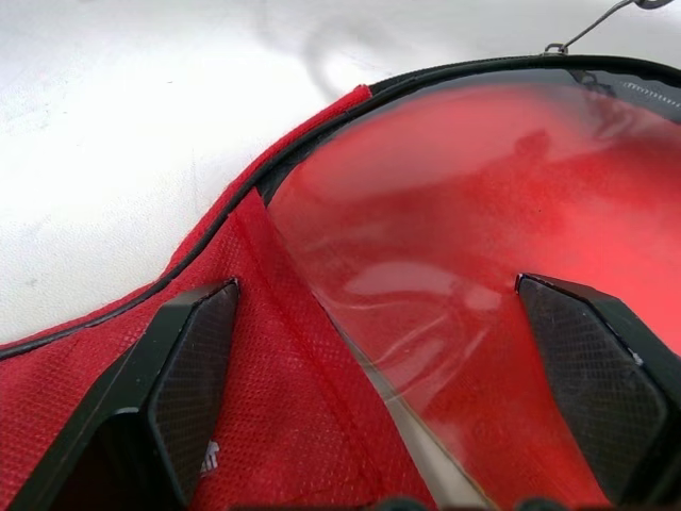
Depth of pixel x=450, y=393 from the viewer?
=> approximately 0.092 metres
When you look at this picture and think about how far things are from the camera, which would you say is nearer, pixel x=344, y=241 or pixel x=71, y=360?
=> pixel x=71, y=360
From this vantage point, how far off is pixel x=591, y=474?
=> approximately 0.080 metres
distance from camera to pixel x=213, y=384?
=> approximately 0.082 metres
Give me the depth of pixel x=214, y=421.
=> approximately 0.082 metres
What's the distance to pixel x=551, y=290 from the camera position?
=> approximately 0.087 metres
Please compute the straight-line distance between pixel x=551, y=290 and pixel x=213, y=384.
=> approximately 0.071 metres
